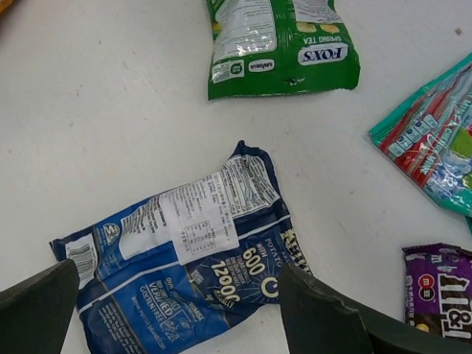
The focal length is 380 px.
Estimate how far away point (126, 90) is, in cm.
36.3
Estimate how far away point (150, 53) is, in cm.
36.7
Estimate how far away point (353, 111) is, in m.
0.336
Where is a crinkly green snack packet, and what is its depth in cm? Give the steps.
Location: (280, 44)
Endpoints: (214, 46), (351, 40)
Span in pixels = sqrt((351 - 214)^2 + (46 - 40)^2) = 137 px
Physical span: about 11.9 cm
Depth = focal length * physical span / span in pixels = 380 * 11.9 / 137 = 33.0 cm
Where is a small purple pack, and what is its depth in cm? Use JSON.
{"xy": [444, 274], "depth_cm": 27.8}
